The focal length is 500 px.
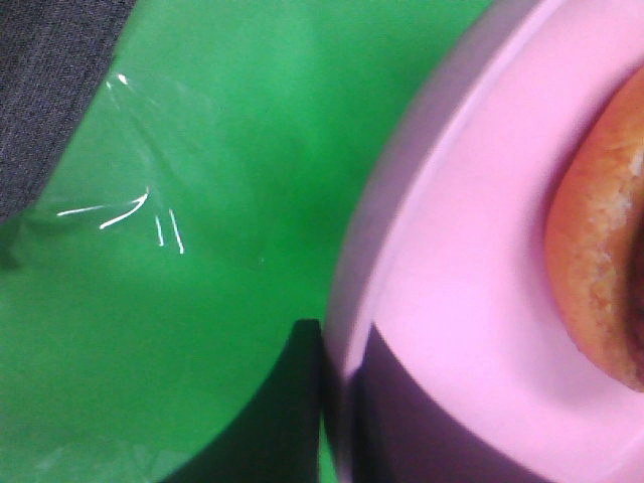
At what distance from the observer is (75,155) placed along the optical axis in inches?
6.90

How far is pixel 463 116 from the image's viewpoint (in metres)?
0.077

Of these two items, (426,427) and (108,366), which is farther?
(108,366)

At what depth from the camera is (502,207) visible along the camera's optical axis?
0.128 metres

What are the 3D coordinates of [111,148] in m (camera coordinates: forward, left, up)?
(0.179, 0.075, 0.026)

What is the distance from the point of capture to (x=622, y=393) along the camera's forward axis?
0.165 m

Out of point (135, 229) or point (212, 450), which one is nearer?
point (212, 450)

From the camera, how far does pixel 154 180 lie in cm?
18.9

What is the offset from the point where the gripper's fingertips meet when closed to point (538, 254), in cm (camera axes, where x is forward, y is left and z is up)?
(2.0, -6.0, 2.3)

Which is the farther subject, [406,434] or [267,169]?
[267,169]

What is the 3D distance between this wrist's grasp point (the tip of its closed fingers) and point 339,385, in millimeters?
34

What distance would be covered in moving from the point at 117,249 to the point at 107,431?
0.265 feet

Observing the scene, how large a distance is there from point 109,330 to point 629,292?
17.8 cm

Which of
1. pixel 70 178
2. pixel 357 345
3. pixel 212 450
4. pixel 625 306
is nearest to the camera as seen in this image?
pixel 212 450

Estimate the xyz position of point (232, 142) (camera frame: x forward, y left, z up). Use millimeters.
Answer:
(197, 35, 31)

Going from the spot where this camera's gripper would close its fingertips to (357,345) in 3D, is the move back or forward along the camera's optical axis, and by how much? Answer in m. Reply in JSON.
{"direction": "back", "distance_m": 0.032}

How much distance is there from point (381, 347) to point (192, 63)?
13.2cm

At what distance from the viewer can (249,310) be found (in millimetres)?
224

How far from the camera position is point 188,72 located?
7.15 inches

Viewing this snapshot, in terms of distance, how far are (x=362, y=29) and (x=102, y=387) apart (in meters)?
0.180

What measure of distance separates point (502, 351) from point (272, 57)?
132mm

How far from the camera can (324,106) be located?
209mm

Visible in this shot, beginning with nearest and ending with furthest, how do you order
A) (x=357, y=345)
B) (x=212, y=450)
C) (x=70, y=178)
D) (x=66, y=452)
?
(x=212, y=450), (x=357, y=345), (x=70, y=178), (x=66, y=452)

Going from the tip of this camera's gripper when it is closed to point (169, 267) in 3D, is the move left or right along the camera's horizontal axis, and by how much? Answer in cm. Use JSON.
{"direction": "left", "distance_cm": 6.1}

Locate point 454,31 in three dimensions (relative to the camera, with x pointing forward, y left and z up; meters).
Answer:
(0.224, -0.058, 0.084)

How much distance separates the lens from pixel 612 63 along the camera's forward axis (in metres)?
0.122

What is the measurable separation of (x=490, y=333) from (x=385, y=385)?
6.5cm
